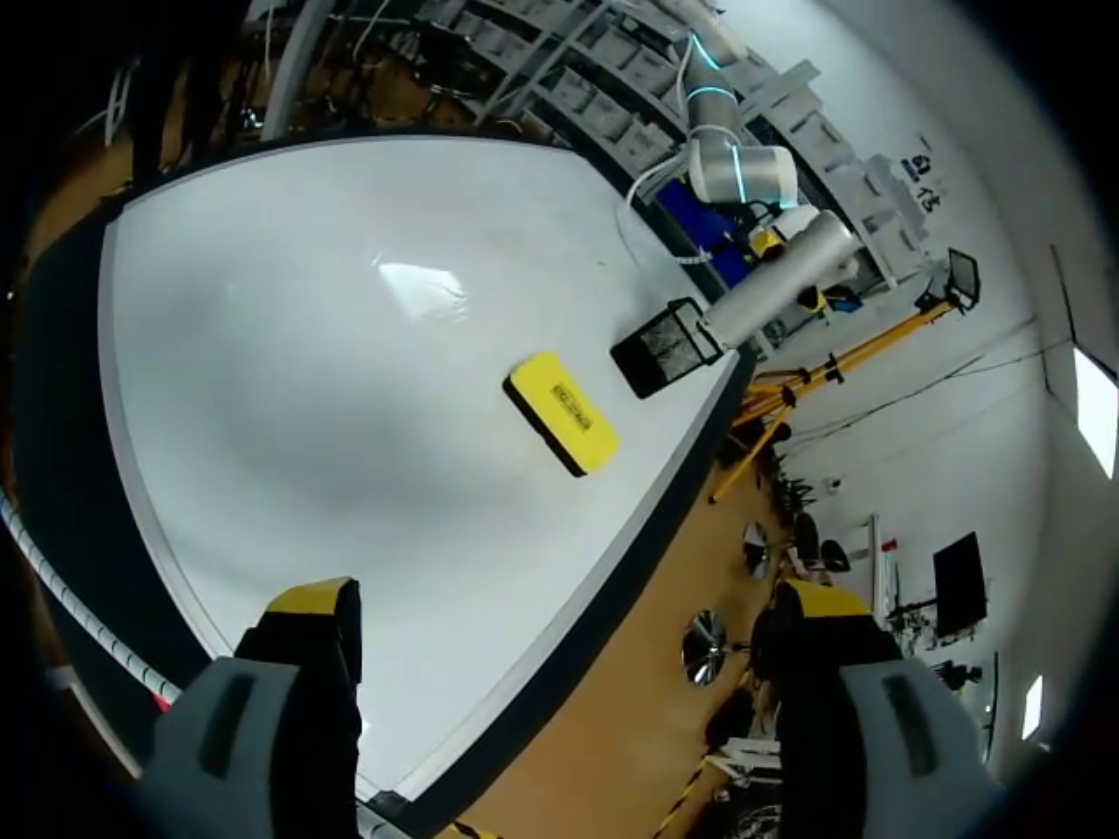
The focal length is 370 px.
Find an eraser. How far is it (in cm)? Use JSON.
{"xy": [563, 415], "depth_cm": 31.1}
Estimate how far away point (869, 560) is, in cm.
160.4
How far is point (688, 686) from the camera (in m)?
1.265
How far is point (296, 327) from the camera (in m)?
0.214
